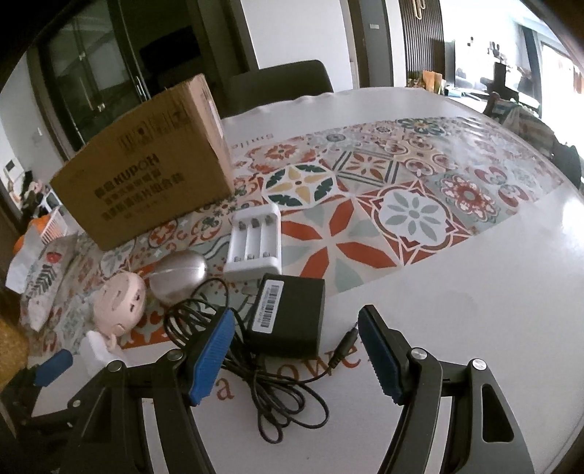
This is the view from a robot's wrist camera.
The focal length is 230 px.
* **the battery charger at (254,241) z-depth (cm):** 19.8
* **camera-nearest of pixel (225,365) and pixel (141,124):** pixel (225,365)
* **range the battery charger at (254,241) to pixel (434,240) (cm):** 16.1
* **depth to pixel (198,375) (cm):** 6.6
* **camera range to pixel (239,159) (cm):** 32.5
